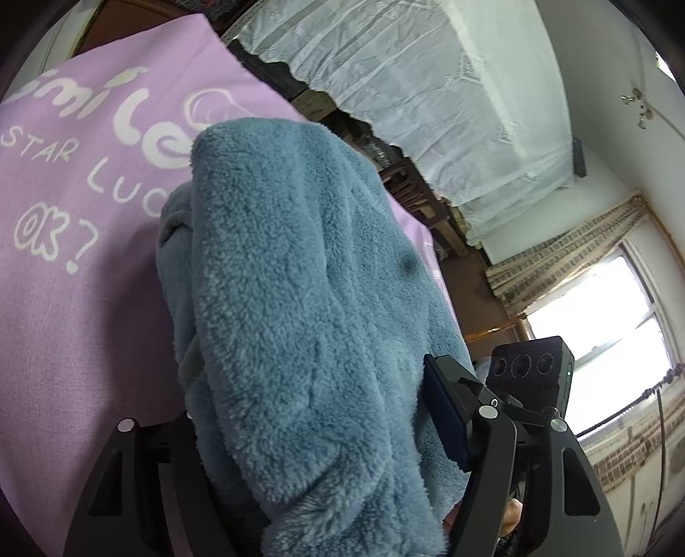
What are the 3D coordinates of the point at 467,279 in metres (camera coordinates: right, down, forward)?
(0.850, -0.075, 1.660)

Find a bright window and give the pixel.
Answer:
(600, 321)

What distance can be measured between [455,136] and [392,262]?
1279 millimetres

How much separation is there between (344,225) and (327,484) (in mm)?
77

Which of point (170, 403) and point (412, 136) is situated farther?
point (412, 136)

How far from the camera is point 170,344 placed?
0.120 meters

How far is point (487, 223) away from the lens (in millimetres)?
1488

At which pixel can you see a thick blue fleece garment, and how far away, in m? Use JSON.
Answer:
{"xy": [291, 300], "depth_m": 0.061}

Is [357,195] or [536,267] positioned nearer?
[357,195]

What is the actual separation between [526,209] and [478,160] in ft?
2.079

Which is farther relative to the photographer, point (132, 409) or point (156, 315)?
point (156, 315)

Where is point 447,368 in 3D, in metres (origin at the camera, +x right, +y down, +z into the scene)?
(0.041, 0.031, 0.096)

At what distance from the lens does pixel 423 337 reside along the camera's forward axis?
0.338 feet

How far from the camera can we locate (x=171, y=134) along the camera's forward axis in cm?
16.8

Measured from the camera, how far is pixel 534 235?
1407 millimetres

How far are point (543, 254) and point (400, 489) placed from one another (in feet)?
5.842

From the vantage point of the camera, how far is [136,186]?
12.9 centimetres

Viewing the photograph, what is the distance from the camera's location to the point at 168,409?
0.102 metres

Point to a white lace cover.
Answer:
(428, 107)

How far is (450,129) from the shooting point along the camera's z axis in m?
0.985

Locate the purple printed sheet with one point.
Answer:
(64,300)
